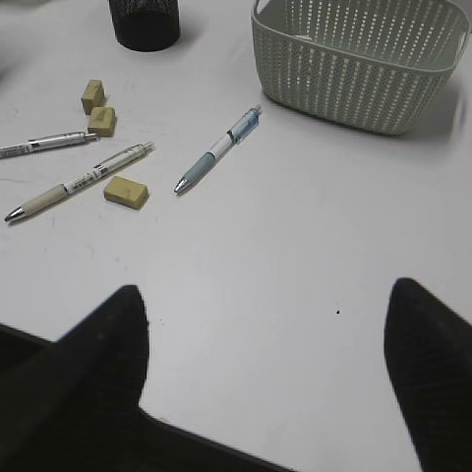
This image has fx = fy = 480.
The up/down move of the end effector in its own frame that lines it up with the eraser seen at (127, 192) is 8.2 centimeters down.
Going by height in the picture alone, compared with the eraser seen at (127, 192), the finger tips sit lower.
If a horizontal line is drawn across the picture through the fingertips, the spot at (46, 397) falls below it.
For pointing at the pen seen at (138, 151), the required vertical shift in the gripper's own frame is down.
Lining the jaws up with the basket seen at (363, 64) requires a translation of 9.2 centimeters to the right and 1.8 centimeters up.
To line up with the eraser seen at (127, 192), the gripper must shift left.
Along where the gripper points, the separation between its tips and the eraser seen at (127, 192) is 29.8 centimeters.
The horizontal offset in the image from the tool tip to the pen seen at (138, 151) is 11.9 centimeters to the left.
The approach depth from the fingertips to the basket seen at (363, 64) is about 35.6 centimeters.
